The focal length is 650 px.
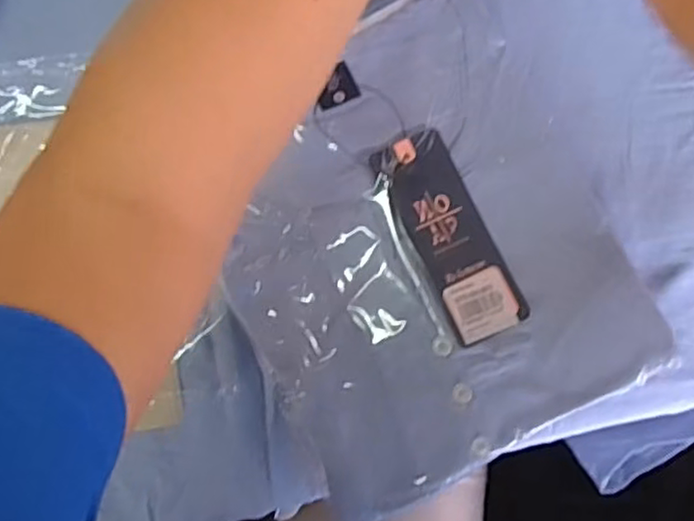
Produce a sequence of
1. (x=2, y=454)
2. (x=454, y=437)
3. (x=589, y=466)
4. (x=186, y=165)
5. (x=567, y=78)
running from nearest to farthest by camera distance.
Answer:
(x=2, y=454), (x=186, y=165), (x=454, y=437), (x=567, y=78), (x=589, y=466)

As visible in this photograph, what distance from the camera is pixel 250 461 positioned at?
426mm

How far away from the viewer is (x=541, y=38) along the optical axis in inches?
16.54

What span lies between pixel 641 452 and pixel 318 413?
0.26 metres

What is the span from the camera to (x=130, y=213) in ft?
0.72

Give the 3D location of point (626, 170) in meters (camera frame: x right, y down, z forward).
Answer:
(0.179, -0.057, 0.417)

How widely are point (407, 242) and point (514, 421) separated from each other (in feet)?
0.37

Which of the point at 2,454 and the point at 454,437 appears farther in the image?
the point at 454,437

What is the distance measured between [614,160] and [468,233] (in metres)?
0.12

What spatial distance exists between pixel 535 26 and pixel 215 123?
10.64 inches

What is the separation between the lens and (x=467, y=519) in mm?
532

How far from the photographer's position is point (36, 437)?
181 millimetres

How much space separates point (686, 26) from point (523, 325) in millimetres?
171

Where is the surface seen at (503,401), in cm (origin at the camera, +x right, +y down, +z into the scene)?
(8.5, 7.6, 36.1)

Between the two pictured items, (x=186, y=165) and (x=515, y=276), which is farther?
(x=515, y=276)

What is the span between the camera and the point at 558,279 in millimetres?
369

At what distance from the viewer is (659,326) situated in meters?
0.37

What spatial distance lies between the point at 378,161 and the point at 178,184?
16.3 centimetres

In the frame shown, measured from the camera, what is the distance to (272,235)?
1.242ft

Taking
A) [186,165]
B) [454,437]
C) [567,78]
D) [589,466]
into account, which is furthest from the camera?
[589,466]

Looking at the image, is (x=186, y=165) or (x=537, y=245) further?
(x=537, y=245)

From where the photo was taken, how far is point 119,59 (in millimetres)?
225

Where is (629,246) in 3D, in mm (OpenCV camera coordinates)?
(179, -9, 416)
